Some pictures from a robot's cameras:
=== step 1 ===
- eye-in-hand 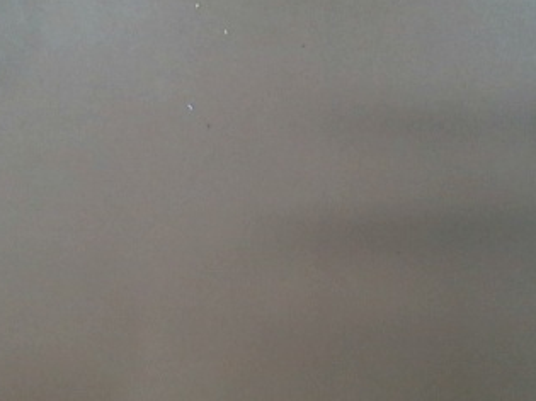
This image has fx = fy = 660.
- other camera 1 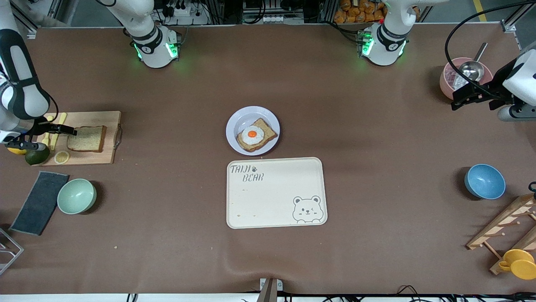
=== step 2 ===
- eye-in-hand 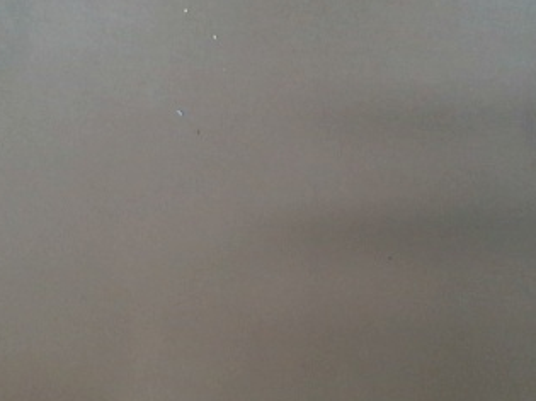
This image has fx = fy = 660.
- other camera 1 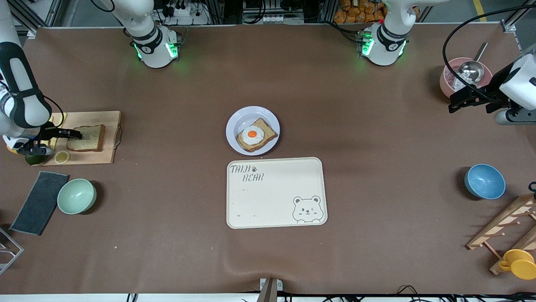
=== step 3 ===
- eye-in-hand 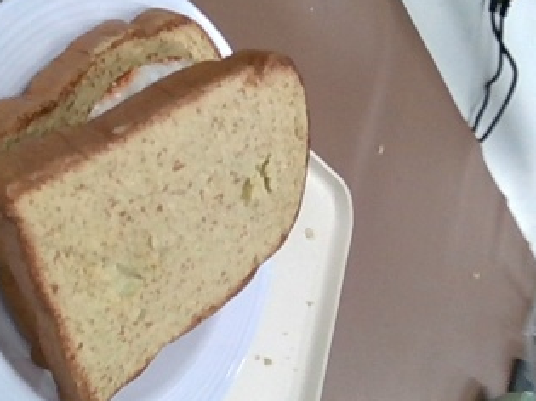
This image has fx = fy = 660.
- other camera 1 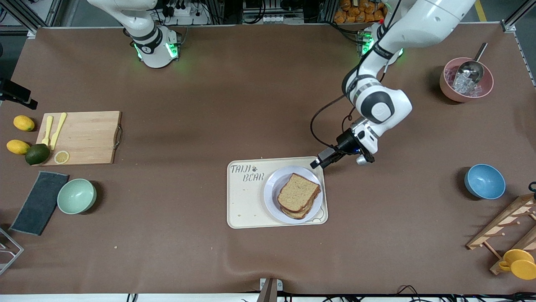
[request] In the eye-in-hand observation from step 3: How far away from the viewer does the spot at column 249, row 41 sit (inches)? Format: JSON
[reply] {"value_in": 16.4}
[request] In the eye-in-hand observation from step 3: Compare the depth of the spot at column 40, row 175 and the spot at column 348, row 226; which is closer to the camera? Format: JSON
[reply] {"value": "spot at column 40, row 175"}
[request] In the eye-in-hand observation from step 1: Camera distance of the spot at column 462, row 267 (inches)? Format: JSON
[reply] {"value_in": 24.3}
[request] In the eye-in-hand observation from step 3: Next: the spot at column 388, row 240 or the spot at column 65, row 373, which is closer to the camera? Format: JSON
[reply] {"value": "spot at column 65, row 373"}
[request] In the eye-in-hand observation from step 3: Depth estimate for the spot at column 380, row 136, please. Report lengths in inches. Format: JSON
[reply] {"value_in": 23.6}
